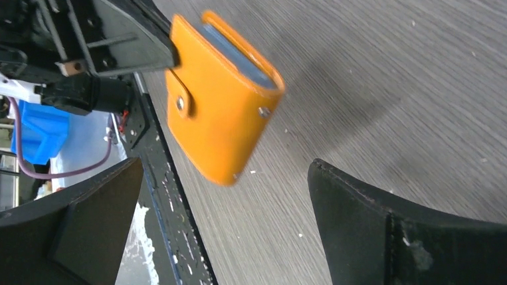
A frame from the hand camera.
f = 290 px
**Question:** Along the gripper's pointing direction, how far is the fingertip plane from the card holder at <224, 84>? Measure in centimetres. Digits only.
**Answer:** 3.9

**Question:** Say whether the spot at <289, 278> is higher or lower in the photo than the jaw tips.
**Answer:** lower

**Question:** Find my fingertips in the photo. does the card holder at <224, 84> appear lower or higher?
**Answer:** higher

